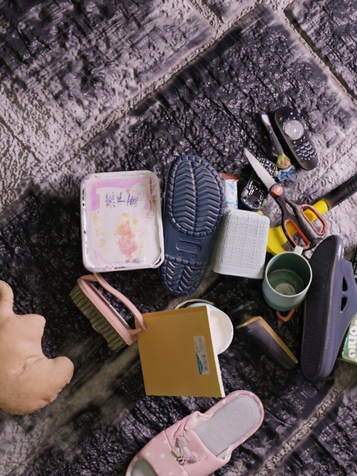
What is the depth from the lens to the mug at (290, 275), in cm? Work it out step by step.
Edge pixels: (286, 252), (286, 312)
True size across the line of sight ≈ 11.0 cm
Size in the image = 312 - 252 = 60 px
Focal length ≈ 610 px
Depth = focal length × true size / size in the image = 610 × 11.0 / 60 = 111.8 cm
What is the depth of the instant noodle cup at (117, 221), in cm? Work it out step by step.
Edge pixels: (121, 171), (121, 270)
True size across the line of sight ≈ 17.3 cm
Size in the image = 270 - 171 = 99 px
Depth = focal length × true size / size in the image = 610 × 17.3 / 99 = 106.6 cm
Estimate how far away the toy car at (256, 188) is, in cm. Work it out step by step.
Edge pixels: (265, 157), (248, 210)
True size across the line of sight ≈ 10.5 cm
Size in the image = √((265 - 248)² + (210 - 157)²) = 56 px
Depth = focal length × true size / size in the image = 610 × 10.5 / 56 = 114.4 cm
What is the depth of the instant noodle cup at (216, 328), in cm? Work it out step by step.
Edge pixels: (181, 302), (225, 351)
True size across the line of sight ≈ 11.4 cm
Size in the image = √((225 - 181)² + (351 - 302)²) = 66 px
Depth = focal length × true size / size in the image = 610 × 11.4 / 66 = 105.4 cm
